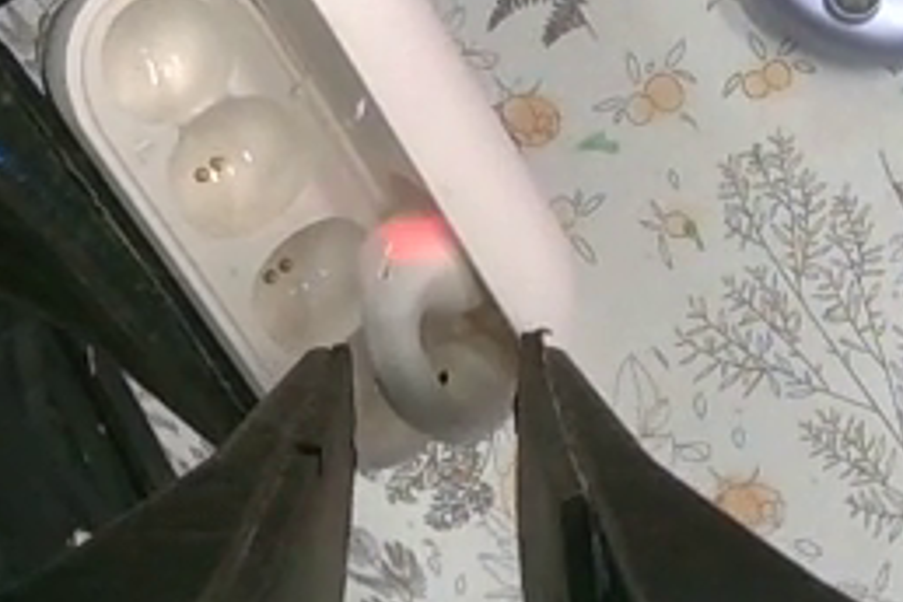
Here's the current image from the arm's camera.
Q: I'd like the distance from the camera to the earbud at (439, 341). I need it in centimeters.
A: 15.3 cm.
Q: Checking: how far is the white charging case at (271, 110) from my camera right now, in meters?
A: 0.155 m.
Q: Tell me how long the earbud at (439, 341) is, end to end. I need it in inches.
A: 1.0 in.
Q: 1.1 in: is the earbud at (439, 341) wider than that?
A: No.
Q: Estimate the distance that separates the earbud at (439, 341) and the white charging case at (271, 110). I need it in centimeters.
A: 3.2 cm.
